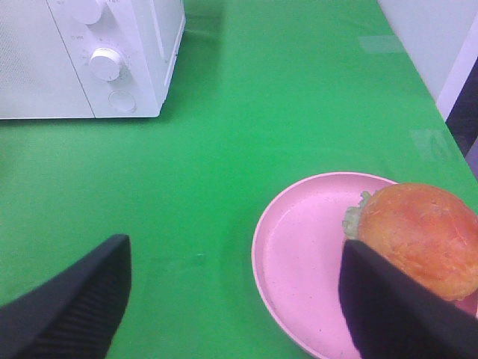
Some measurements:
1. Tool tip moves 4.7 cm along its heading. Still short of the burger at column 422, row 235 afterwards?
yes
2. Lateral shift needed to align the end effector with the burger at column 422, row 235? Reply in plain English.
12.1 cm to the right, more or less.
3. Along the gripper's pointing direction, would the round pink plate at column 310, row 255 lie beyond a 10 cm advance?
yes
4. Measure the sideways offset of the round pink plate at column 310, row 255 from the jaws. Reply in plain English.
It's 6.7 cm to the right.
